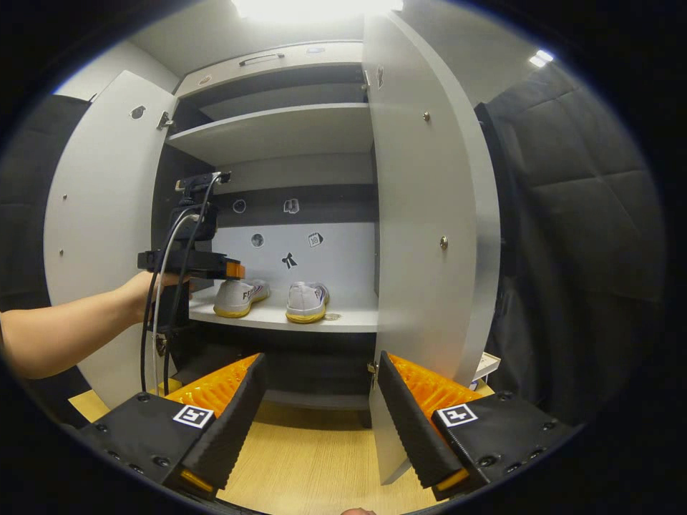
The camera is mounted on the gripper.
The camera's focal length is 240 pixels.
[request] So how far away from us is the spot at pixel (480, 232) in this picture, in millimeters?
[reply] About 89 millimeters.
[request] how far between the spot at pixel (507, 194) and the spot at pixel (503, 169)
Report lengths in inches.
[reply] About 5 inches.
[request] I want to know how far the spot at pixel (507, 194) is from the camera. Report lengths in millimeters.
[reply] About 790 millimeters.
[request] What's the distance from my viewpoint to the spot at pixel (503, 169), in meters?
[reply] About 0.77 meters.
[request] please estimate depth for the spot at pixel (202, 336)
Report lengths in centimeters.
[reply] About 52 centimeters.
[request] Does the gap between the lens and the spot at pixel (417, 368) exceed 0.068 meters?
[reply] Yes.
